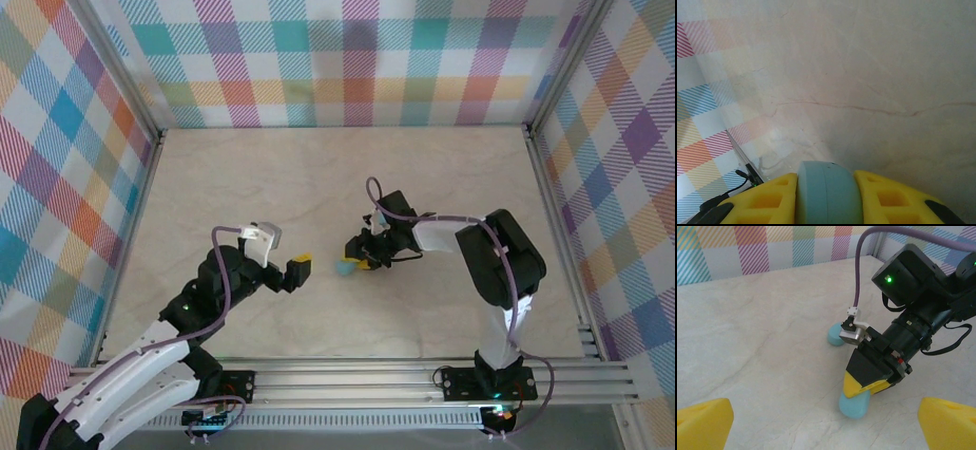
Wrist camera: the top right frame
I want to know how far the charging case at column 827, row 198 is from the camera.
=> That's 72 mm.
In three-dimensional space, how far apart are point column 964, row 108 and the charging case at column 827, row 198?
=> That's roughly 56 mm.
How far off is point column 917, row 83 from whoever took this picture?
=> It's about 61 mm away.
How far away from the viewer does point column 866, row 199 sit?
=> It's about 69 mm away.
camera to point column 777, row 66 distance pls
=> It's 135 mm away.
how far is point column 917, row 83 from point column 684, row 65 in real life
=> That's roughly 652 mm.
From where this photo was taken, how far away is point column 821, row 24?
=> Roughly 85 mm from the viewpoint.
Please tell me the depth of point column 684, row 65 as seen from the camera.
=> Depth: 528 mm.
